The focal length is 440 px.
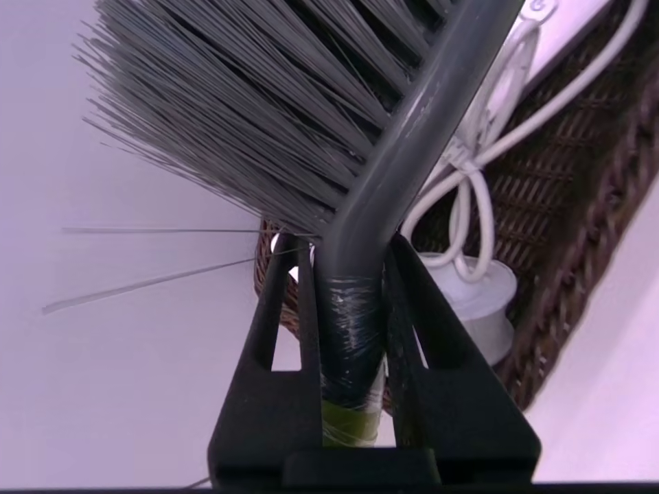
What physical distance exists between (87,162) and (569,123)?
0.374 m

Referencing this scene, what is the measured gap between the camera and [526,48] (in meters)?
0.220

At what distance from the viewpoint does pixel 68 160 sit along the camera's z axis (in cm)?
37.7

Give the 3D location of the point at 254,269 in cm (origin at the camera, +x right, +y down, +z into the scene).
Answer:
(-6.0, 1.8, 35.2)

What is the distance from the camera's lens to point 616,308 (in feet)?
0.875

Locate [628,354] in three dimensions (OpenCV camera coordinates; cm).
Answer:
(17.4, 6.3, 26.3)

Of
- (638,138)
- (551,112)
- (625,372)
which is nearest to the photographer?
(638,138)

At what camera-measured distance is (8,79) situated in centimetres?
36.1

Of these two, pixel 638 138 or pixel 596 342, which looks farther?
pixel 596 342

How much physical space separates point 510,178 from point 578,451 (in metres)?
0.179

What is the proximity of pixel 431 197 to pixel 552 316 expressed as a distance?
0.091 metres

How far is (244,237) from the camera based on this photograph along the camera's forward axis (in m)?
0.346

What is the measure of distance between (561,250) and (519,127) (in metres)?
0.076

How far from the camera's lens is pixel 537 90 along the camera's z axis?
0.267 meters

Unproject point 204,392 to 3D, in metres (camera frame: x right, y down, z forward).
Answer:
(-0.107, 0.124, 0.372)

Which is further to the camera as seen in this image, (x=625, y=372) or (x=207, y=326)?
(x=207, y=326)

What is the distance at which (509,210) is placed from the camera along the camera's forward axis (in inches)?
11.71

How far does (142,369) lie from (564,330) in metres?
0.320

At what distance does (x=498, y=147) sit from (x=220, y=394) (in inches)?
11.56

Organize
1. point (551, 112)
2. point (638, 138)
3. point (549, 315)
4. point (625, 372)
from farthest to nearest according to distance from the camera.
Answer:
point (625, 372) > point (551, 112) > point (549, 315) > point (638, 138)

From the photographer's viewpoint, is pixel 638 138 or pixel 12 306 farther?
pixel 12 306

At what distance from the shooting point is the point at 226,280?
357 mm

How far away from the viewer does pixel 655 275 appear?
9.99 inches
